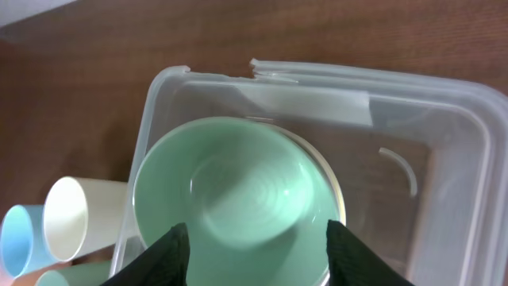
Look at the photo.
(1) Give the along-axis distance from the fingertip plane to the green bowl at 256,230. Give it in metres. Return JSON.
Solution: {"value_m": 0.057}
(2) In the wrist view, how should the gripper be shifted to sit in line with the blue cup at 27,257 in metres? Return JSON. Use signs: + is left and up.
Solution: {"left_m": 0.261, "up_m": -0.174}
(3) If I'm the end effector, what's the offset to the container at 359,110 from my fingertips in metres? Return JSON. Count left and up and forward as positive.
Solution: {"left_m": -0.063, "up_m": 0.025, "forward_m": 0.073}
(4) sideways offset the green bowl at 256,230 vs gripper
Give it in metres. Return JSON. Positive means left.
Solution: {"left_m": -0.003}
(5) Going 0.28 m along the direction the fingers point: short of the blue cup at 27,257 still? Return JSON.
Solution: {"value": false}
